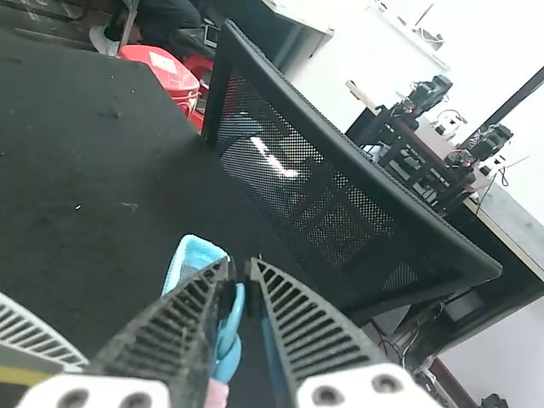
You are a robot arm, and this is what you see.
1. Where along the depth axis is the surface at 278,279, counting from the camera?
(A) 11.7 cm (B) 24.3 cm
(A)
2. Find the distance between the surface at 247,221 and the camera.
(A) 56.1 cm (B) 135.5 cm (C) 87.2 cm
(A)
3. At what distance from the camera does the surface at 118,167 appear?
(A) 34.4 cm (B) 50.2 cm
(B)
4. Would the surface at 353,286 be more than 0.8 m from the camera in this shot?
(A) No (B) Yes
(A)
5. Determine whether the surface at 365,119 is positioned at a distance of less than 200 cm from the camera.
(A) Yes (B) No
(A)
